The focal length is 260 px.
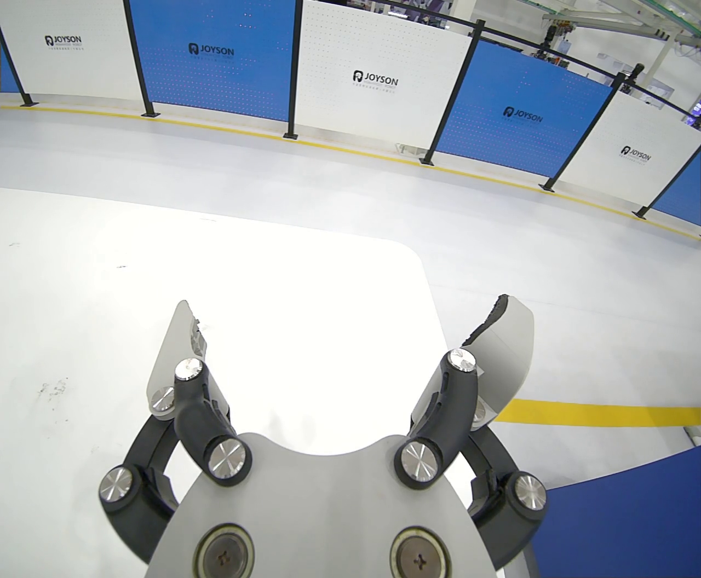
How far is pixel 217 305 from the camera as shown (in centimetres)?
33.0

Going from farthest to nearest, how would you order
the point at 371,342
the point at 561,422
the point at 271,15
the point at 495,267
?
the point at 271,15 > the point at 495,267 > the point at 561,422 > the point at 371,342

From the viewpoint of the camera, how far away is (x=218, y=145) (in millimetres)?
2082

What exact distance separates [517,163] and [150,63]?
3.50 m

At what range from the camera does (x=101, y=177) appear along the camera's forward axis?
1555mm

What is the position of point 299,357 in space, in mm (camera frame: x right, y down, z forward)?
(-37, 82, 296)

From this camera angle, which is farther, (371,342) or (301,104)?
(301,104)

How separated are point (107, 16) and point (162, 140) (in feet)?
3.75

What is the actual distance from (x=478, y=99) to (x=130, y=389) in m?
2.99

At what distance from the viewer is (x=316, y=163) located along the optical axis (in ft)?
7.00

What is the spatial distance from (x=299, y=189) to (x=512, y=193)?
2113 millimetres

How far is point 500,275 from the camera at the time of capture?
1.56 metres

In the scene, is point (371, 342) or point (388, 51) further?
point (388, 51)

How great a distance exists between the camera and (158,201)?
1.48 m

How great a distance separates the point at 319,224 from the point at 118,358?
1372 mm

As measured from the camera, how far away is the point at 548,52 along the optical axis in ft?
6.42

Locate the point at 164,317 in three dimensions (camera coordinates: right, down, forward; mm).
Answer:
(-196, 39, 309)

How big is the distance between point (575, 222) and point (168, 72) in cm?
389.6

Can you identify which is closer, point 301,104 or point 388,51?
point 388,51

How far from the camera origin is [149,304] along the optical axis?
1.047ft

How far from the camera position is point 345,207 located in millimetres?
1749

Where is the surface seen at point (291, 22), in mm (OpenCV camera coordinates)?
(-300, -2030, 1907)

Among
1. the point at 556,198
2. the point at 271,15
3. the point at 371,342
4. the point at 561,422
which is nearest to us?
the point at 371,342
